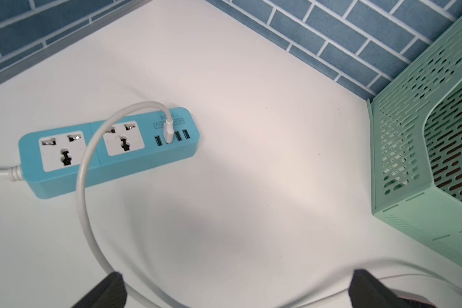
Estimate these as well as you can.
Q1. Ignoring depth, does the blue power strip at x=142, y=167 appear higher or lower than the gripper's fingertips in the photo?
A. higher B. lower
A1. A

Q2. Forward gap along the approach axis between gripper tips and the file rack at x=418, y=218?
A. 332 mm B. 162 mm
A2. B

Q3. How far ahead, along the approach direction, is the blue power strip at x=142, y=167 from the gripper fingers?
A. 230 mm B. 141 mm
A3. B

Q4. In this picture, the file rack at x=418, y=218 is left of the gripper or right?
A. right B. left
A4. A

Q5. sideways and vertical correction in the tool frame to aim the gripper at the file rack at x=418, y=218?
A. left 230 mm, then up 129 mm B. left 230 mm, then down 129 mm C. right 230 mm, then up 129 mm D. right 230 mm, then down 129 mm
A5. D

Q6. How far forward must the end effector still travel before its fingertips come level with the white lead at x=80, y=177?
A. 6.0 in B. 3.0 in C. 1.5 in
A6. B

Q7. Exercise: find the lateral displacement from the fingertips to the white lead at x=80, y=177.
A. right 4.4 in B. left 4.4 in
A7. B

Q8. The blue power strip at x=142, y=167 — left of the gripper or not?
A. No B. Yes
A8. B

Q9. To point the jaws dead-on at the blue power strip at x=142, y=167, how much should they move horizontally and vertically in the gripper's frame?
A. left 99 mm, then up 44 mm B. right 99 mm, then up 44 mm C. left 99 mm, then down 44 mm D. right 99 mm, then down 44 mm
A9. C

